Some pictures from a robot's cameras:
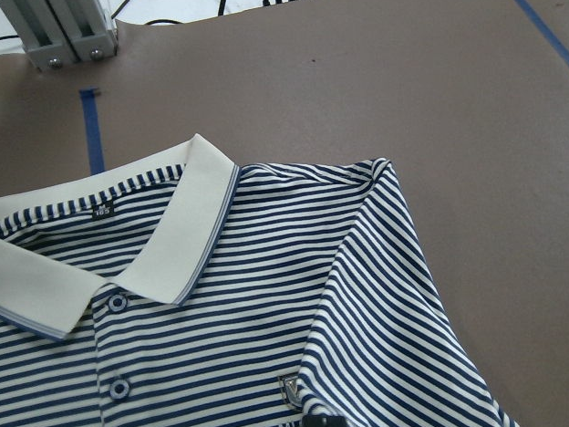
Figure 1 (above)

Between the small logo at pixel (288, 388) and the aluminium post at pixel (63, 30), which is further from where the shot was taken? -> aluminium post
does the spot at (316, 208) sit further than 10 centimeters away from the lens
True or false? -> True.
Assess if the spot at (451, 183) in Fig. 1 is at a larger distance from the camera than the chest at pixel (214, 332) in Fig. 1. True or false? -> True.
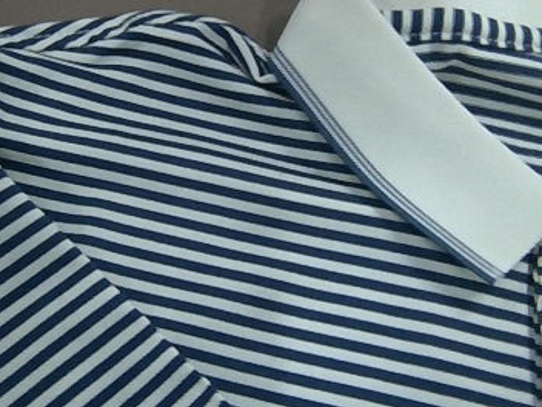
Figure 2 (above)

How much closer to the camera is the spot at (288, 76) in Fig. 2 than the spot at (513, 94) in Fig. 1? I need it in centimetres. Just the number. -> 12.1
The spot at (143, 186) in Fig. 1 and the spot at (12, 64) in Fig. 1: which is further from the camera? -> spot at (12, 64) in Fig. 1
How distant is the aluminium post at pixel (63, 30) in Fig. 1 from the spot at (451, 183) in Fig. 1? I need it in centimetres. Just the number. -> 31.5
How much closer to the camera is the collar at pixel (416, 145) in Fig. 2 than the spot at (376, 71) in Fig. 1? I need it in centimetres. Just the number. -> 12.9
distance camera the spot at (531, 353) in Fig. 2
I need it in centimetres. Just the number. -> 21.6
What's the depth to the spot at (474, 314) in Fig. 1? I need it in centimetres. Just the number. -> 26.2
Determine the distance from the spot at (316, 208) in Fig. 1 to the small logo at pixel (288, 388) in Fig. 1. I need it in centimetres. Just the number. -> 11.7
